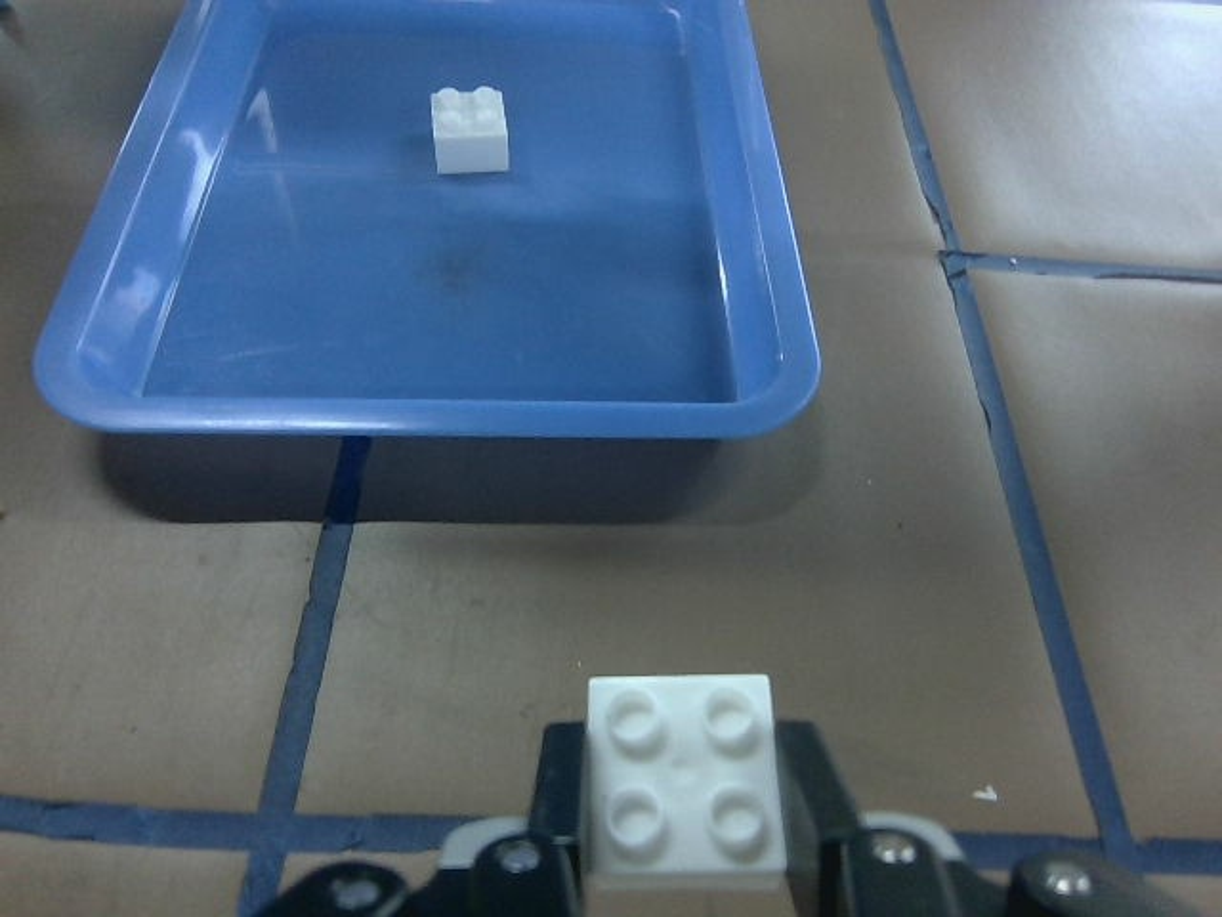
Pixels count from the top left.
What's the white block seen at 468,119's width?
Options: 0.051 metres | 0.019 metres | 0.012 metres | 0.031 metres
0.031 metres
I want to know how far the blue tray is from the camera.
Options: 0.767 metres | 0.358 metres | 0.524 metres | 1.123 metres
0.358 metres
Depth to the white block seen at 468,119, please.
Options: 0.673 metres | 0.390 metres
0.390 metres
